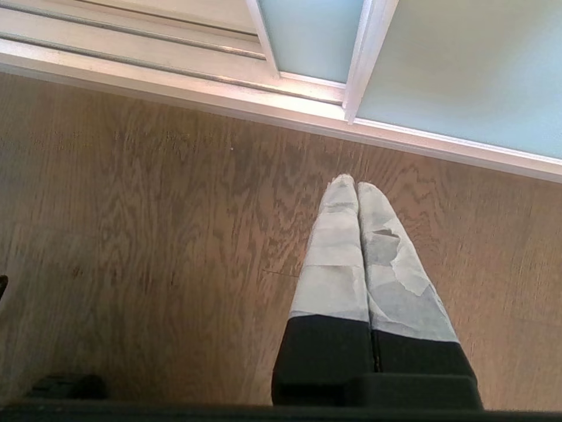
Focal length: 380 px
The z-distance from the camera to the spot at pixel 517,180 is 57.3 centimeters.
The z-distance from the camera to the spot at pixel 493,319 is 57.6 centimeters.
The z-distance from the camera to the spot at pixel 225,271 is 60.5 centimeters.
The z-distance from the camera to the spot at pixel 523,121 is 37.5 centimeters.
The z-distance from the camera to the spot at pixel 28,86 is 62.7 centimeters.
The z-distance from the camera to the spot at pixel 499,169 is 56.8 centimeters.
